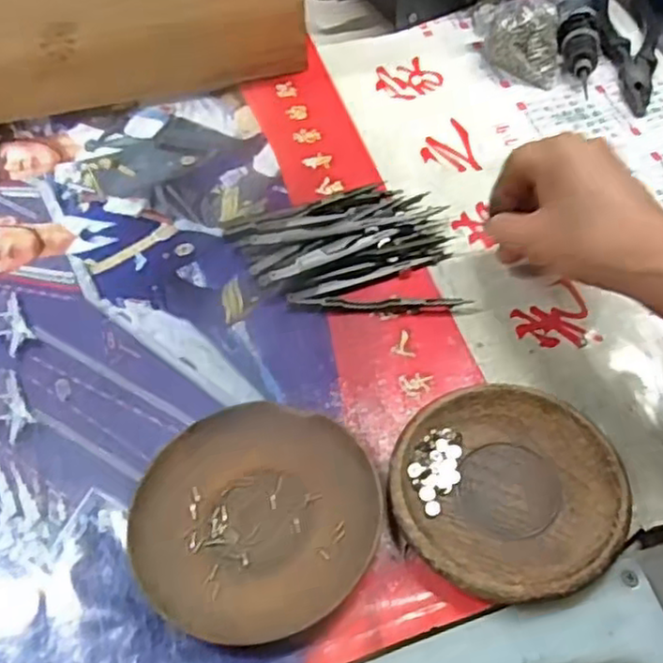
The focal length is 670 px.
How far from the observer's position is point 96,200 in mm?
465

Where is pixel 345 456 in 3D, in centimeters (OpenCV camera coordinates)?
(0.8, 6.3, 34.1)

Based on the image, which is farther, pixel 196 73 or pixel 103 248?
pixel 196 73

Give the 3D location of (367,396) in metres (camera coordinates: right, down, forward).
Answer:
(0.020, 0.036, 0.373)

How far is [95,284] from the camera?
1.394 ft

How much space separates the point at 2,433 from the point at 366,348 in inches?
7.75

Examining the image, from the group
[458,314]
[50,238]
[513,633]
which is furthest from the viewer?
[50,238]

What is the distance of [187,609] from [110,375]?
0.143 m

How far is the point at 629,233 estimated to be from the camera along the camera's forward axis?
0.311m

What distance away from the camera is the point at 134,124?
0.505m

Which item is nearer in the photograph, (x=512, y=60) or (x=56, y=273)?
(x=56, y=273)

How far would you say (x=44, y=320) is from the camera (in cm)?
41.1

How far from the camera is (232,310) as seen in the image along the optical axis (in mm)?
411

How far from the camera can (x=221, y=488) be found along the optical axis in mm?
340

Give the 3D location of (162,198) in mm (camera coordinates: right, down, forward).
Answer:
(-110, -87, 464)

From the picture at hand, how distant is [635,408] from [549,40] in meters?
0.308

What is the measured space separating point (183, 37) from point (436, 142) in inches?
7.48

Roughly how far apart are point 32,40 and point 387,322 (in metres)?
0.297

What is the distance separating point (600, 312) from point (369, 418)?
0.161 meters

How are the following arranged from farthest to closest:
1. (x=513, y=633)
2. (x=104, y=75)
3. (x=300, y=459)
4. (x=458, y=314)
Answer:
(x=104, y=75) > (x=458, y=314) > (x=300, y=459) > (x=513, y=633)

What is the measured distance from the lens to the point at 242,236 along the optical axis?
17.16 inches

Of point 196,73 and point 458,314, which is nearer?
point 458,314

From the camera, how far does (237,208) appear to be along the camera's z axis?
1.496ft
